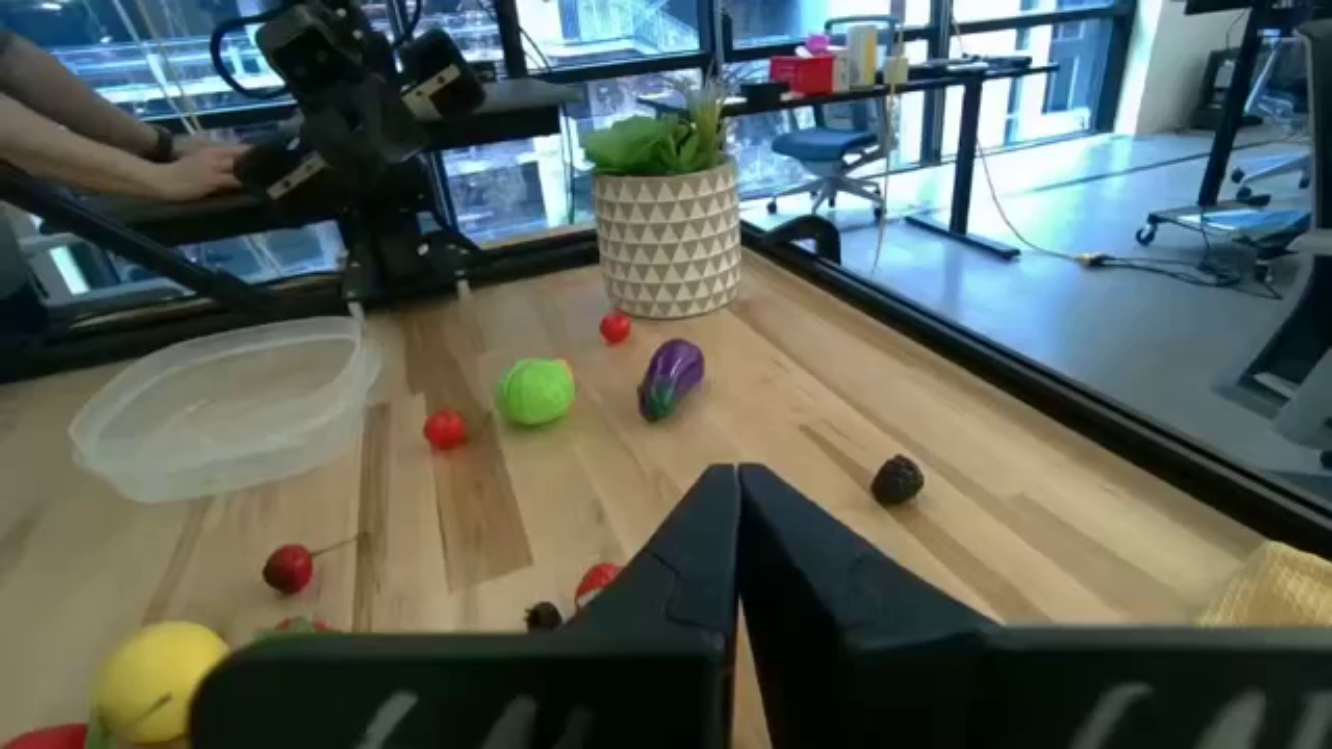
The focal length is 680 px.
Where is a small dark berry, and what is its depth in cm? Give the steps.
Position in the image: (900, 479)
Edge pixels: (878, 501), (915, 464)
Size in pixels = sqrt((915 - 878)^2 + (501 - 464)^2) = 52 px
Physical size: about 2.7 cm
Depth = focal length * physical size / size in pixels = 680 * 2.7 / 52 = 35.3 cm
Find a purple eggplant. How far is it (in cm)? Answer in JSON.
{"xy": [673, 377], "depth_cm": 45.8}
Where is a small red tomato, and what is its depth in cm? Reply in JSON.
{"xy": [617, 323], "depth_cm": 56.8}
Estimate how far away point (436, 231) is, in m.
0.73
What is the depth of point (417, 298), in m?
0.70
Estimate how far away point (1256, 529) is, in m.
0.32
